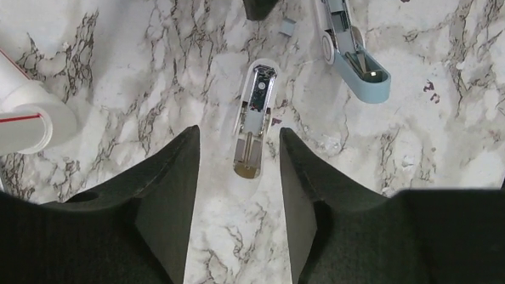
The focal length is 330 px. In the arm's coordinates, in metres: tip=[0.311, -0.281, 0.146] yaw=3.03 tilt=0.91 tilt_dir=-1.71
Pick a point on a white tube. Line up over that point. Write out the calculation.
White tube: at (12, 132)
Where the gripper would land: (240, 123)
Gap right in the image ≈ -0.133 m
Gap up in the image ≈ -0.003 m
Image right, in the arm's axes = (cos(yaw), sin(yaw)) = (cos(3.03), sin(3.03)) = (-0.994, 0.111)
Image up, in the arm's axes = (-sin(yaw), cos(yaw)) = (-0.111, -0.994)
Move = gap right · image right + gap up · image up = -0.133 · (-0.994, 0.111) + (-0.003) · (-0.111, -0.994) = (0.133, -0.012) m
Target = tip + move = (0.311, -0.281) + (0.133, -0.012) = (0.444, -0.293) m
Length of the move = √(0.133² + (-0.012)²) = 0.134 m
Lined up already (within 0.02 m)? 0.134 ≥ 0.02, so no
